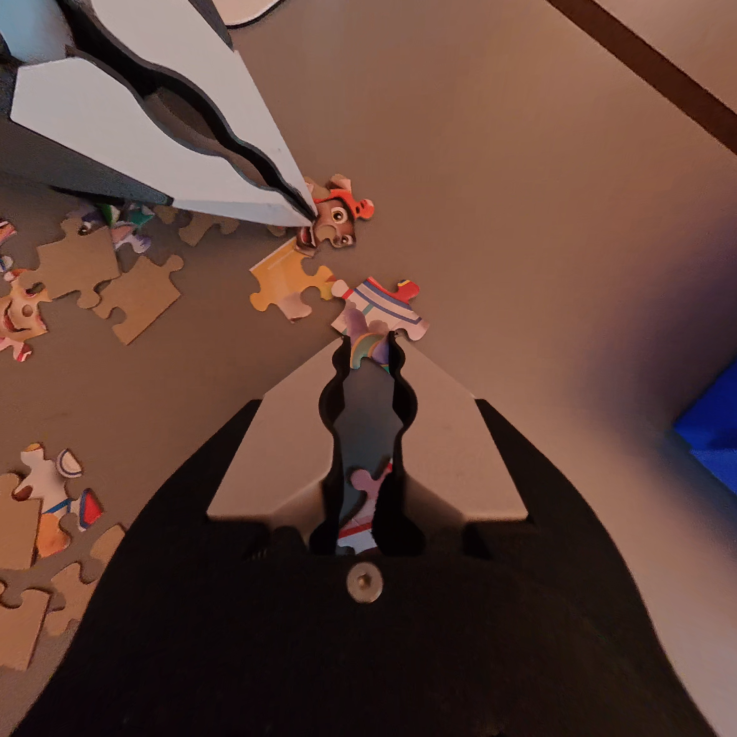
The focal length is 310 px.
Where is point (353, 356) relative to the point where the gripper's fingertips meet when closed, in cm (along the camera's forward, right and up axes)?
(0.4, -0.8, -0.9)

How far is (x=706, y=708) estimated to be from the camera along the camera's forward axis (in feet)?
0.433

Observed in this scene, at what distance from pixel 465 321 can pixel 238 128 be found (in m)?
0.128

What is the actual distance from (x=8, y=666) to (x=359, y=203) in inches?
10.91

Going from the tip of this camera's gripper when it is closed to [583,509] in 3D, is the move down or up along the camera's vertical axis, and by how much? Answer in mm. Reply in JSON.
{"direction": "down", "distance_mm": 44}

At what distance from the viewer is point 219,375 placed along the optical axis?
15.9cm

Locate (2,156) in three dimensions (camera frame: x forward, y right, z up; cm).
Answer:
(8.7, -10.4, 6.0)

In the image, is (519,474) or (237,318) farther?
(237,318)

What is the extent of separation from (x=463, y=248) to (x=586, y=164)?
0.275 ft

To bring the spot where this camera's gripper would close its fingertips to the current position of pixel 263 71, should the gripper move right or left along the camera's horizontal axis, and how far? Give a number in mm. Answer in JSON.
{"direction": "left", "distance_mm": 63}

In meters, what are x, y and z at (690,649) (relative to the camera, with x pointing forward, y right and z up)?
(0.135, 0.141, -0.123)

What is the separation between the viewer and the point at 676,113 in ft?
0.565

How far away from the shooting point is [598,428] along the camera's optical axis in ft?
0.493

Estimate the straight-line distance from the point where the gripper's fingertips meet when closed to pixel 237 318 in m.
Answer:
0.071

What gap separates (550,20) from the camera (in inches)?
7.21

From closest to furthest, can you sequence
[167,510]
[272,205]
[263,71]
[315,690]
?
[315,690], [167,510], [272,205], [263,71]

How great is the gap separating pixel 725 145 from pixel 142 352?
1.092 ft

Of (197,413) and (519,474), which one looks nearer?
(519,474)

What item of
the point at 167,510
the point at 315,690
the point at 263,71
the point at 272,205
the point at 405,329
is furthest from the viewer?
the point at 263,71

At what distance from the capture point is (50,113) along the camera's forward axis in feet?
0.294

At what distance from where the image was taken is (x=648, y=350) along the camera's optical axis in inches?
6.09

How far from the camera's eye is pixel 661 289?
0.159 meters

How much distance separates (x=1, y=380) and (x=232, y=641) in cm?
21.0

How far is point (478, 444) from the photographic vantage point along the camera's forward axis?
0.261ft

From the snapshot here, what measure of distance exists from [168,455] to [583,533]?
17.0 centimetres

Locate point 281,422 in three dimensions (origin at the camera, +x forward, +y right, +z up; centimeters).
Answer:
(8.6, -2.4, -1.5)

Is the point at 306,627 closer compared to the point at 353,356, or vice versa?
the point at 306,627
